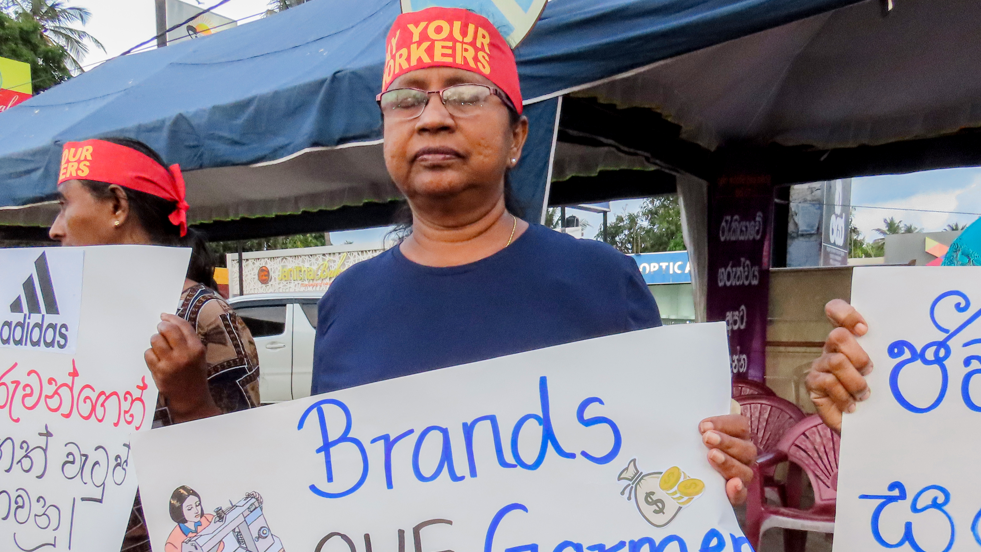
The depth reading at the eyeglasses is 1.17 m.
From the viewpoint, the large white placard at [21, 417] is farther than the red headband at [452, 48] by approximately 0.21 m.
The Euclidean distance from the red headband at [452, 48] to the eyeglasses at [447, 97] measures 0.06 m.
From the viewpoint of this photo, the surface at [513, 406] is 1.03 m away.
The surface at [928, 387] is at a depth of 0.96 m.
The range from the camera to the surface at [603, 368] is 1.01 m.
